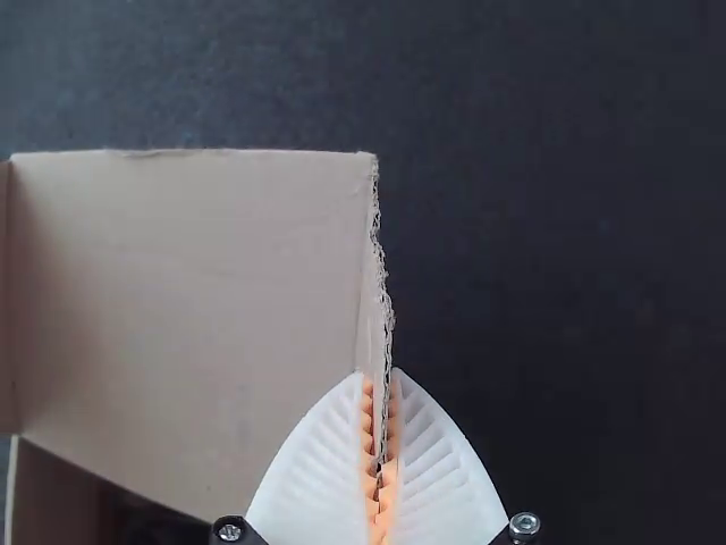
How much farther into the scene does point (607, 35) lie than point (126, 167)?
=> 9.3 cm
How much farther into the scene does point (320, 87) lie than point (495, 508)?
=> 23.7 cm
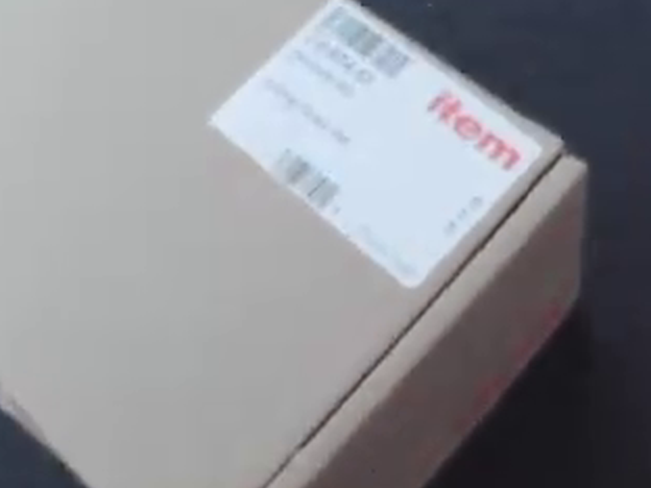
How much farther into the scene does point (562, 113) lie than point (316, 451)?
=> 12.5 cm
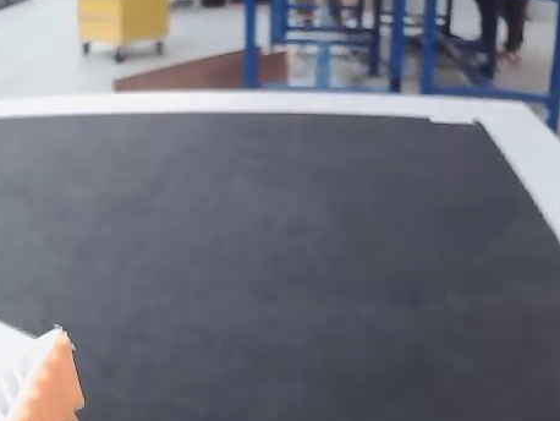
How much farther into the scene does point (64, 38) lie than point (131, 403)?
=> 534.6 cm
